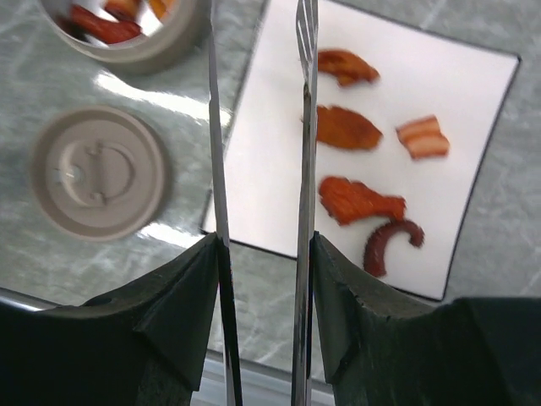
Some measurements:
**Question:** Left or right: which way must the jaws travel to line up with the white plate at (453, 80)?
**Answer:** right

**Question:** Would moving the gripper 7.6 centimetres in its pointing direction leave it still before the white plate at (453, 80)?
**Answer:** yes

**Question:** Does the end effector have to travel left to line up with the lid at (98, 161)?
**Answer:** yes

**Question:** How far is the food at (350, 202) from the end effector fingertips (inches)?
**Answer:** 5.1 inches

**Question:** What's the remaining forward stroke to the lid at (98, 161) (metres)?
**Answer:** 0.119 metres

